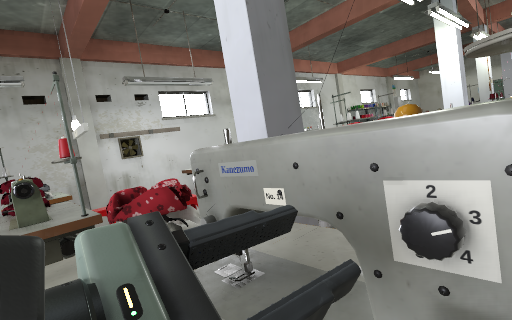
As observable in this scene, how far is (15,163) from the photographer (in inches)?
145.89

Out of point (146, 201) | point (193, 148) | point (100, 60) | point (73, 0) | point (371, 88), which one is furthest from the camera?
point (371, 88)

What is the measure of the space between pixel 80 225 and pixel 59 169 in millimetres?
3328

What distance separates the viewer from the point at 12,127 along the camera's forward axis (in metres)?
3.707

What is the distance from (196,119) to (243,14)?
4539 millimetres

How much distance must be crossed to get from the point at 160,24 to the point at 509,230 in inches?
190.09

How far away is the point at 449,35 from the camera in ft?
11.593

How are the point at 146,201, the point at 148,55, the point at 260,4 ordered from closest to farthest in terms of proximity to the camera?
1. the point at 146,201
2. the point at 260,4
3. the point at 148,55

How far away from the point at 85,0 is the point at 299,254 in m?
3.352

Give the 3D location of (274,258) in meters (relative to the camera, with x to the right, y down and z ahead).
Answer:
(0.036, 0.192, 0.544)

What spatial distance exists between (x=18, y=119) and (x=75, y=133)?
1.215 metres

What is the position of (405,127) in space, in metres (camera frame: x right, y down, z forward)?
(0.112, -0.024, 0.208)

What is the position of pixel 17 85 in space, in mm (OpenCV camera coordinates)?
(-2352, -735, 2751)

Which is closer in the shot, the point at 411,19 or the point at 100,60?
the point at 100,60

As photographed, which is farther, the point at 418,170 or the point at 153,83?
the point at 153,83

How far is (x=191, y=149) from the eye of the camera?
5389 millimetres

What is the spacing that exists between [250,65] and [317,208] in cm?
94.8

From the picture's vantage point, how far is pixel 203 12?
13.358ft

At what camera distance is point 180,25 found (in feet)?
14.311

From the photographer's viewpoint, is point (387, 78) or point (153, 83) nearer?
point (153, 83)

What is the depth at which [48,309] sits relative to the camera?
0.107 metres

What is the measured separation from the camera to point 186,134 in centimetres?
533.9

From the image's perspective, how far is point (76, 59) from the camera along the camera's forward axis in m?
4.151
